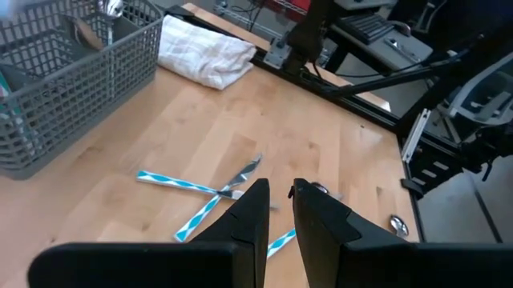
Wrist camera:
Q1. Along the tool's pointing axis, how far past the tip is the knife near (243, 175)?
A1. 317 mm

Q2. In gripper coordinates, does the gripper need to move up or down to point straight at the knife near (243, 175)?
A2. Down

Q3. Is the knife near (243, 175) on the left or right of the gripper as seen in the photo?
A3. Left

